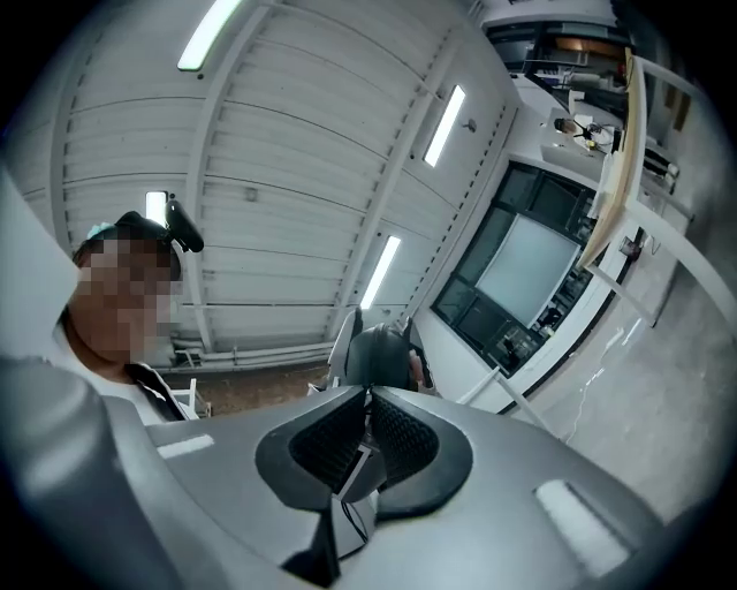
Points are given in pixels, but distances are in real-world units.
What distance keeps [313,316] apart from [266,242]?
1.35 metres

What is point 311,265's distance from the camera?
2.18 metres

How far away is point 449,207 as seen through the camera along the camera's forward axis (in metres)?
2.61

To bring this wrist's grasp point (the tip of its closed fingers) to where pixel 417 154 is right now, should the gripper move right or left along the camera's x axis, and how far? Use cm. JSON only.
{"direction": "right", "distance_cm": 62.8}

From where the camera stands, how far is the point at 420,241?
9.159 feet

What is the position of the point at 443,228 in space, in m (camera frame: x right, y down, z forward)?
(1.342, -1.274, 2.849)

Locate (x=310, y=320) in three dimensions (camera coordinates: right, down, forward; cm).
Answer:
(-94.8, 34.2, 272.7)

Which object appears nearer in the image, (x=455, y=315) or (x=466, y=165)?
(x=466, y=165)

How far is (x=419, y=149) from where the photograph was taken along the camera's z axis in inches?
69.77

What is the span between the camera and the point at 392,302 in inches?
135.30

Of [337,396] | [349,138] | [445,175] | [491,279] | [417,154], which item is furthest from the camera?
[491,279]

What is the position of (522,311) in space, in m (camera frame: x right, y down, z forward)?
(2.511, 0.194, 2.308)

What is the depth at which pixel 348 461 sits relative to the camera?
0.257ft

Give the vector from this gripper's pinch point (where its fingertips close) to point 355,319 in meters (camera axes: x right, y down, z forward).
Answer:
(-0.008, -0.031, 0.084)

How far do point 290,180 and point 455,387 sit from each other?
4.17 meters

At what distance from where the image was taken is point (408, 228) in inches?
99.29

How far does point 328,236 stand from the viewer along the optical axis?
2059mm

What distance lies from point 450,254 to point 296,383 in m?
3.47

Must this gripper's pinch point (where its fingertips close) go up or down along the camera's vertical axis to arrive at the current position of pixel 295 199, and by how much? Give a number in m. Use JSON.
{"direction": "up", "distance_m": 1.112}

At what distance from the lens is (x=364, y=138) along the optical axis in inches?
58.91

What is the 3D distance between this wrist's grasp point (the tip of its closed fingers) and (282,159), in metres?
2.03

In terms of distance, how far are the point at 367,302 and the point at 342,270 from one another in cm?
61.7

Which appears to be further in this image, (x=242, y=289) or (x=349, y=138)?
(x=242, y=289)

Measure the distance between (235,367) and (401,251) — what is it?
302.2 cm

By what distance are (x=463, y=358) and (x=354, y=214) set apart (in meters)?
3.09

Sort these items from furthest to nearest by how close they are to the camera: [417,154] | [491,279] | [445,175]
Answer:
[491,279] → [445,175] → [417,154]

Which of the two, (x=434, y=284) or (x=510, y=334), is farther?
(x=434, y=284)
